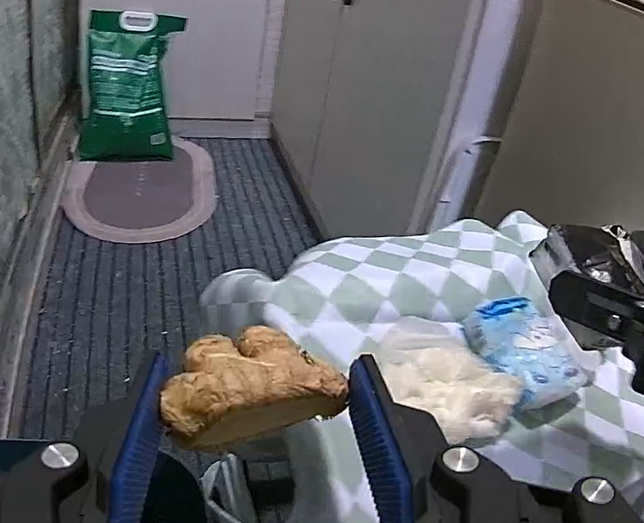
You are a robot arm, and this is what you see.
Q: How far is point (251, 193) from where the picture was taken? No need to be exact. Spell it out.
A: One hundred twenty-three centimetres.
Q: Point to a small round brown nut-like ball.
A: Not in the image.
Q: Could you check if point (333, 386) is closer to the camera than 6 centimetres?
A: No.
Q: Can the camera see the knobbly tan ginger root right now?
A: Yes.
